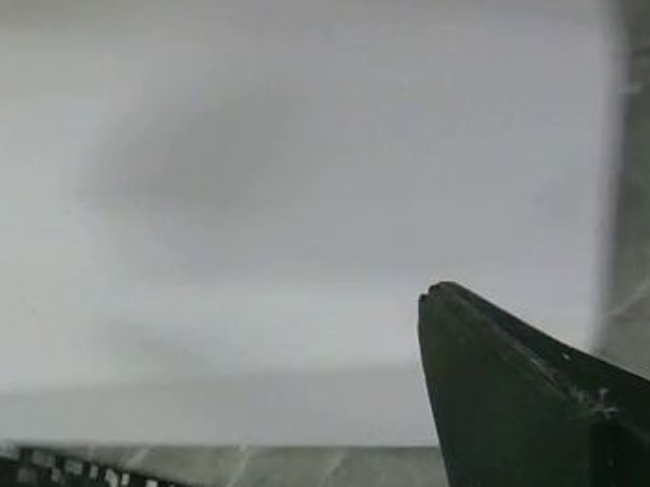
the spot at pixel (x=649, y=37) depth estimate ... 12 inches
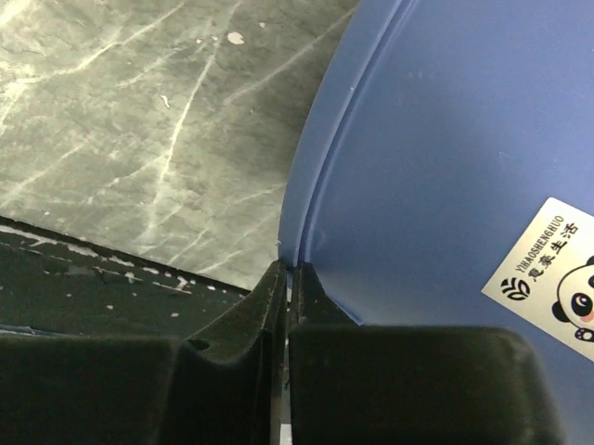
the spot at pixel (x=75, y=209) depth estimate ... 8 inches
